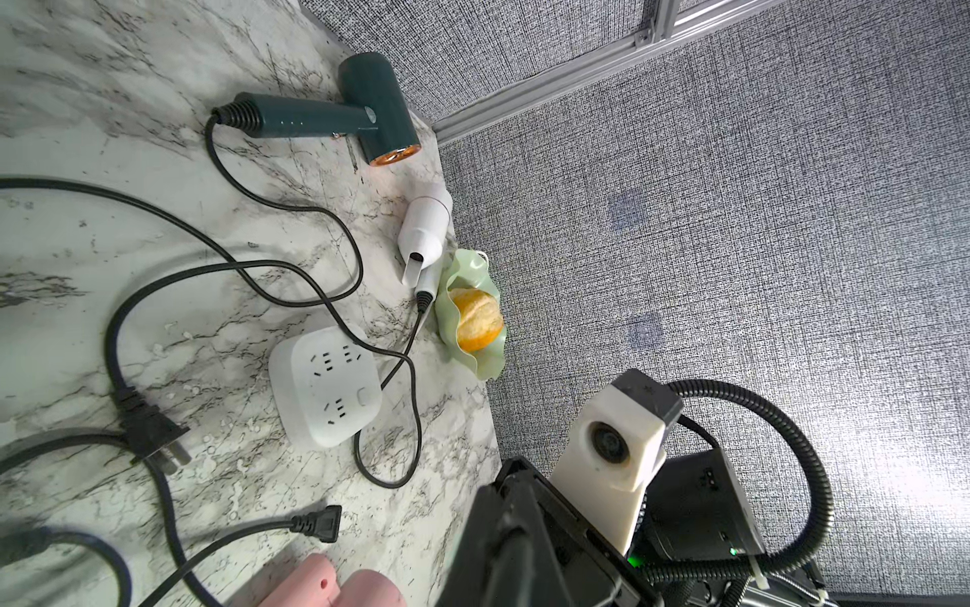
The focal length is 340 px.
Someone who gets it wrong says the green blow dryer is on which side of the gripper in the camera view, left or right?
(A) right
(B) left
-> A
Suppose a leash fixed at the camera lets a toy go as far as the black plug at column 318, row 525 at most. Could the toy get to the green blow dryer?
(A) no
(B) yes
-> A
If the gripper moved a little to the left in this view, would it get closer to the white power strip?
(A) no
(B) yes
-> B
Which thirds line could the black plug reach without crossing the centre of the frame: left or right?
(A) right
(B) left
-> B
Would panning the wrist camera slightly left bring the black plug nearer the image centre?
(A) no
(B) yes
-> B
